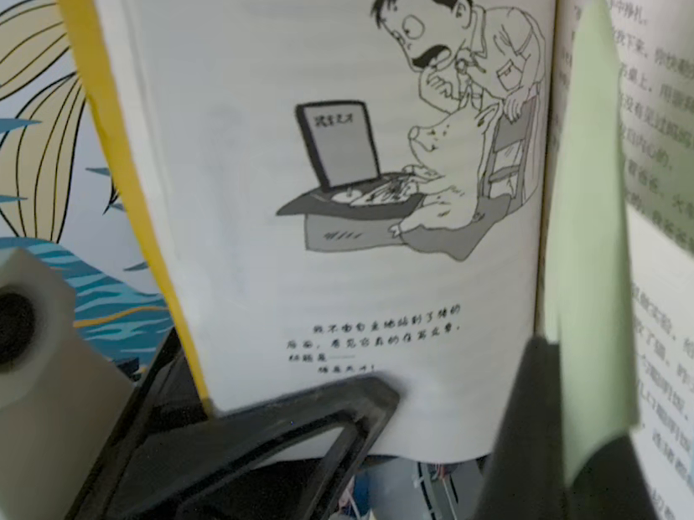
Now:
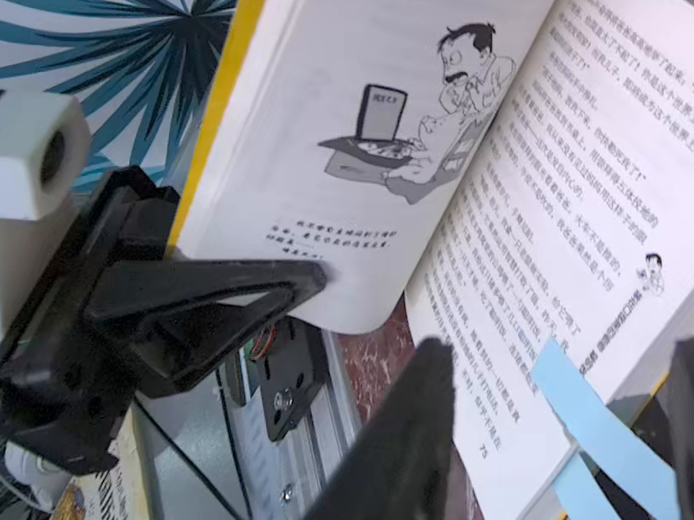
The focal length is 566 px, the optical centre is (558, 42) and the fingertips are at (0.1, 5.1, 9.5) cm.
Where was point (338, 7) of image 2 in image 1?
[186, 4]
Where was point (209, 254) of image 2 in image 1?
[242, 400]
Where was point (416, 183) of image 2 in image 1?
[452, 229]
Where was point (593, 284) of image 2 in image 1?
out of view
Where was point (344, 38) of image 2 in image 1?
[225, 49]
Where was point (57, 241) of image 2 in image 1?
[106, 426]
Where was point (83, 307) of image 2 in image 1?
[105, 510]
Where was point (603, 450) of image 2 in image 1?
out of view
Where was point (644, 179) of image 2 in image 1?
out of view
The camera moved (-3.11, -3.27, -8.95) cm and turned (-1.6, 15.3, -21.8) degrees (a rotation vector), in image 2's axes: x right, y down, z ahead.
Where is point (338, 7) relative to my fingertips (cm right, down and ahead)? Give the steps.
Match in image 1: (186, 4)
Lens distortion: small
Without the rotation = (186, 4) rotated by (1.6, -15.3, 21.8) degrees = (-23, -228)
Parallax in x = -23 − 338 = -361 px
Pixels from centre = -23 − 558 = -581 px
Depth = (focal length × move right − pixels from centre × move ahead) ÷ parallax = (566 × (-3.11) − (-581) × (-8.95)) ÷ (-361) = (-1760.26 − 5199.95) ÷ (-361) = -6960.21 ÷ (-361) = 19.3 cm
Right of the camera = (x − centre x) × depth ÷ focal length = (338 − 558) × 19.3 ÷ 566 = -7.5 cm
Down from the camera = (y − centre y) × depth ÷ focal length = (7 − 42) × 19.3 ÷ 566 = -1.2 cm
Offset = (right, down, depth) − fingertips = (-7.5, -1.2, 19.3) − (0.1, 5.1, 9.5) = (-7.6, -6.3, 9.8) cm
Would closing now pinch that exact spot? no
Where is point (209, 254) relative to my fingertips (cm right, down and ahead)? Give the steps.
Match in image 1: (242, 400)
Lens distortion: small
Without the rotation = (242, 400) rotated by (1.6, -15.3, 21.8) degrees = (-136, 259)
Parallax in x = -136 − 209 = -345 px
Pixels from centre = -136 − 558 = -694 px
Depth = (focal length × move right − pixels from centre × move ahead) ÷ parallax = (566 × (-3.11) − (-694) × (-8.95)) ÷ (-345) = (-1760.26 − 6211.3) ÷ (-345) = -7971.56 ÷ (-345) = 23.1 cm
Right of the camera ≈ -14.2 cm
Down from the camera ≈ 8.1 cm
Offset = (right, down, depth) − fingertips = (-14.2, 8.1, 23.1) − (0.1, 5.1, 9.5) = (-14.3, 3.0, 13.6) cm
Would closing now pinch that exact spot? no
